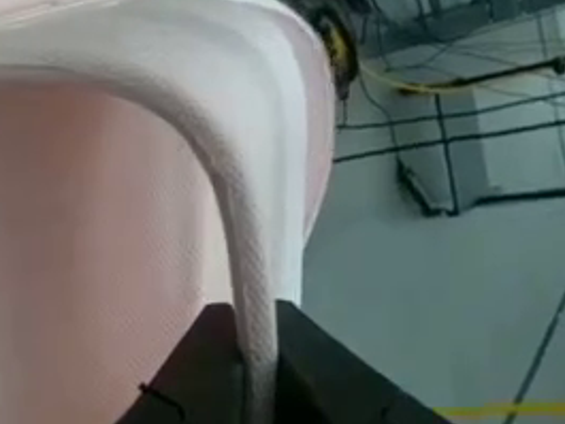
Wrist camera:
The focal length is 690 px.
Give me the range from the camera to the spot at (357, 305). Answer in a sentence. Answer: The spot at (357, 305) sits about 7.8 feet away.
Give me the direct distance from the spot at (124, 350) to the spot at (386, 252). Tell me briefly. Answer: roughly 8.1 feet
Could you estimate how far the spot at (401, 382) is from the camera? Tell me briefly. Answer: Close to 8.5 feet.
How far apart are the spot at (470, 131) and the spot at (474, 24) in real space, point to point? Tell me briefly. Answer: About 2.0 feet, straight-line.
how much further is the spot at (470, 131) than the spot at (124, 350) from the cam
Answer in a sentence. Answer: It's 9.5 feet farther away.
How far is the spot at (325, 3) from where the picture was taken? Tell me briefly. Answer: Looks like 8.0 feet.
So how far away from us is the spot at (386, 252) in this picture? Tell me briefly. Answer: Roughly 8.5 feet from the viewpoint.
